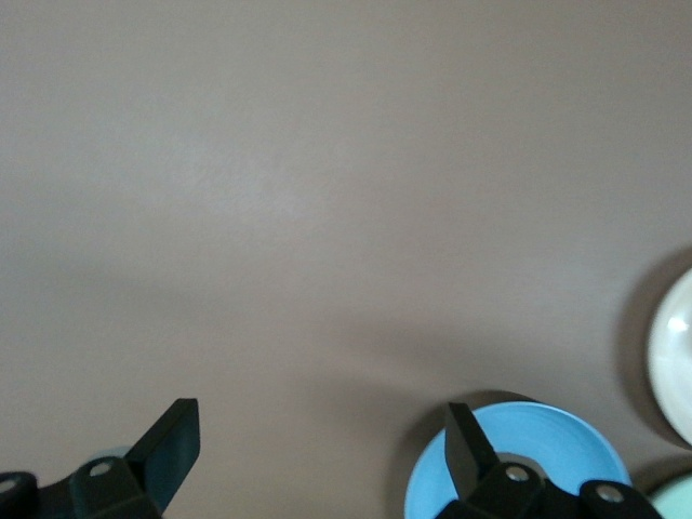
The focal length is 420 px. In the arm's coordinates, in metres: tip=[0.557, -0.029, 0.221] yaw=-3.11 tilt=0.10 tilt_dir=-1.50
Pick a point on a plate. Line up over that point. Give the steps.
Plate: pixel (573, 453)
Spot straight below the gripper: (340, 334)
Error right in the picture ≈ 0.210 m
Error up in the picture ≈ -0.113 m
Picture right, in the arm's axes = (cos(yaw), sin(yaw)) = (cos(-3.11), sin(-3.11)) = (-1.000, -0.032)
Picture up, in the arm's axes = (-sin(yaw), cos(yaw)) = (0.032, -1.000)
Move = error right * picture right + error up * picture up = 0.210 * (-1.000, -0.032) + (-0.113) * (0.032, -1.000) = (-0.214, 0.106) m
Goal = tip + move = (0.557, -0.029) + (-0.214, 0.106) = (0.343, 0.077) m
Distance to move = sqrt((-0.214)^2 + 0.106^2) = 0.239 m
Lined up before moving (within 0.02 m)? 0.239 >= 0.02, so no
